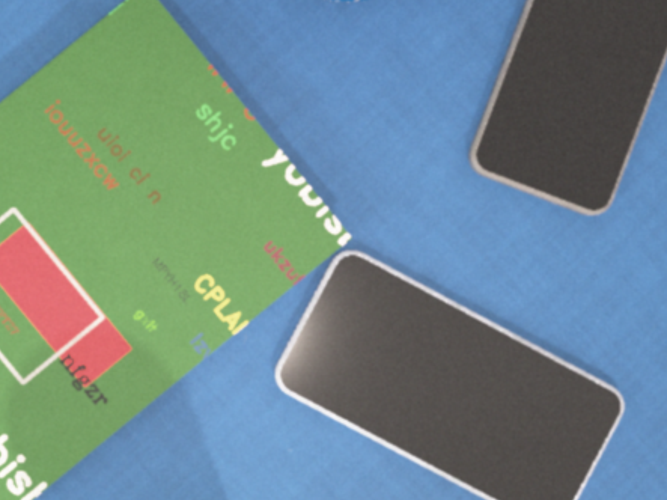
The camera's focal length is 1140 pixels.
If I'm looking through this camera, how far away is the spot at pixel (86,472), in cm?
53.1 centimetres
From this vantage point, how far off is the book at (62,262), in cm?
51.1 centimetres
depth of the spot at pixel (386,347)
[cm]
54.2 centimetres
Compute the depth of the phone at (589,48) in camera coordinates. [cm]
55.5 centimetres
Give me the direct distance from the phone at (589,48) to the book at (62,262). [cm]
26.6 centimetres
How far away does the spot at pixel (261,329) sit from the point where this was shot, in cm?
54.2 centimetres
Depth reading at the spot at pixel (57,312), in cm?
51.1 centimetres
